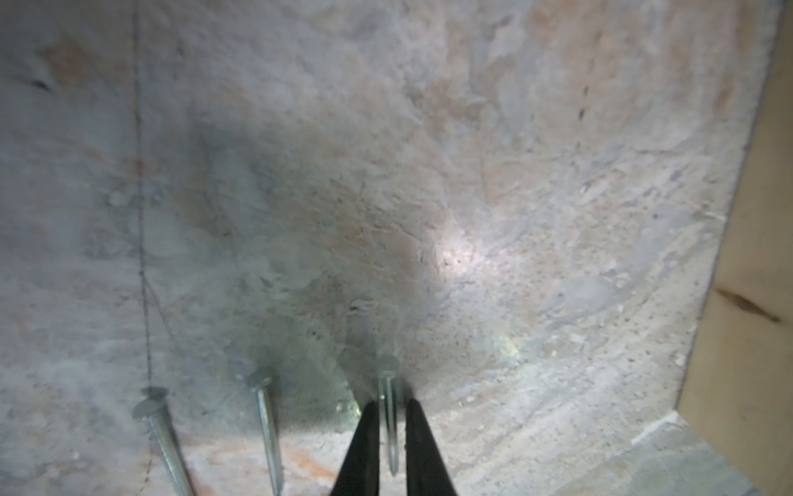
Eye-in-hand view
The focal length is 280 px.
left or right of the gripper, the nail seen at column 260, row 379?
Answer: Left
